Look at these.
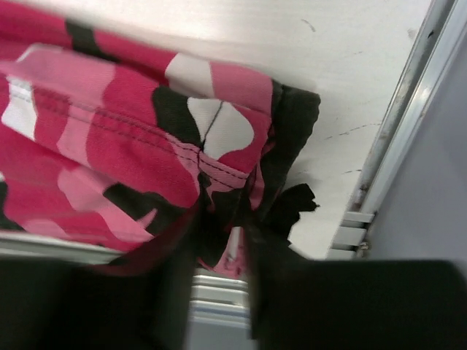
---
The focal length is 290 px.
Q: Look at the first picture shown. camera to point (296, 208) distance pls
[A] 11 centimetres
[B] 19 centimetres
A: [B]
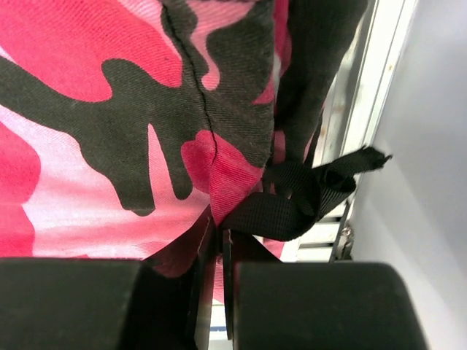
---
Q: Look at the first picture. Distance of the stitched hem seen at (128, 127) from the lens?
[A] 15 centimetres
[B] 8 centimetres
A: [A]
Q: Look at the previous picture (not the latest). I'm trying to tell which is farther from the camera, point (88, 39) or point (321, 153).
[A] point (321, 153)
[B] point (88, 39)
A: [A]
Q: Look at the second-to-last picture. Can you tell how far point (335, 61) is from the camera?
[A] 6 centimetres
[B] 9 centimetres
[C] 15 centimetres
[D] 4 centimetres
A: [C]
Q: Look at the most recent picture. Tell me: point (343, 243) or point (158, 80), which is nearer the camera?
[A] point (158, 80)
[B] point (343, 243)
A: [A]
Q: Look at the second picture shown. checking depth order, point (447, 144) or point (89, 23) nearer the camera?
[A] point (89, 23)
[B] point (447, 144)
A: [A]
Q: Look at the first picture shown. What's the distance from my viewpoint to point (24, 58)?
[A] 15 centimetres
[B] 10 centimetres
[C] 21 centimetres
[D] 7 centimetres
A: [A]
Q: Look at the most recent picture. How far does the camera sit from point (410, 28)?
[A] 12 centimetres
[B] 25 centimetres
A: [A]
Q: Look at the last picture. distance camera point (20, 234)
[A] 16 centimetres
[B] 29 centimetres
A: [A]
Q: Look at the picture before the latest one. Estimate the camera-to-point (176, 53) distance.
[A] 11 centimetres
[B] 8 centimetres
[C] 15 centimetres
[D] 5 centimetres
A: [C]
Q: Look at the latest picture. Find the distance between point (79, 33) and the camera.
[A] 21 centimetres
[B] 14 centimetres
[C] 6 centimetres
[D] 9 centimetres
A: [D]
